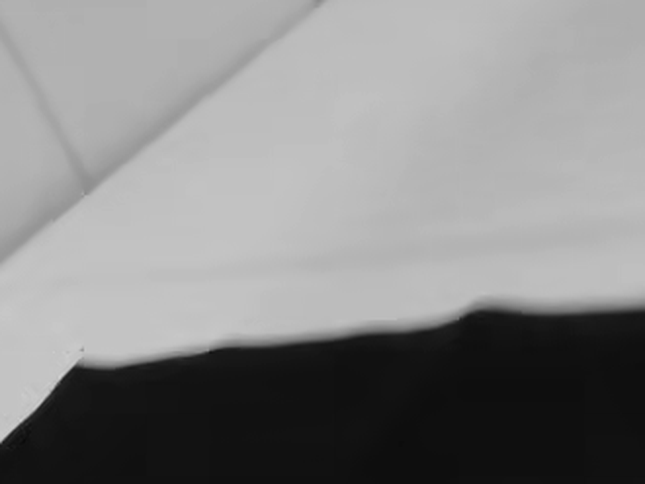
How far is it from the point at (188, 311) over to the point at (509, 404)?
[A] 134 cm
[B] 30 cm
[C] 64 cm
B
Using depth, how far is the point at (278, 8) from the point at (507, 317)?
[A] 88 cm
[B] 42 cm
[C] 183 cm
A
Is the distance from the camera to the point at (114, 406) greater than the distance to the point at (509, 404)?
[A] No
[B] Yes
B
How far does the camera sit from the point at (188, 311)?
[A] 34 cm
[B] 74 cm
B
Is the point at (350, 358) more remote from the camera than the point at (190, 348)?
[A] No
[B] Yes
A
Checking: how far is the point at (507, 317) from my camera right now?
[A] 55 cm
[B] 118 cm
A
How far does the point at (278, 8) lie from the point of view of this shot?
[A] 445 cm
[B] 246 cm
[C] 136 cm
C
